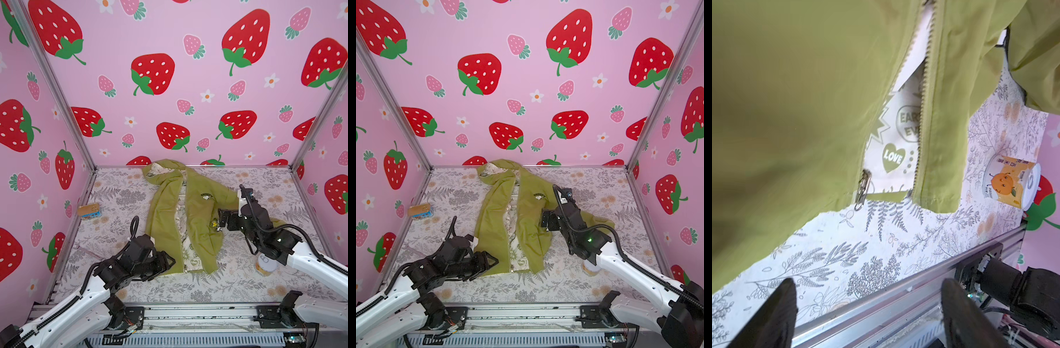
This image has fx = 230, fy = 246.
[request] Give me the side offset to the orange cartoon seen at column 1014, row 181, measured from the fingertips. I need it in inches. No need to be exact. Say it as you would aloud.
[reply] right by nine inches
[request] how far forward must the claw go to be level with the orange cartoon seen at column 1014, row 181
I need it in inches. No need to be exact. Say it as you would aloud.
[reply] nine inches
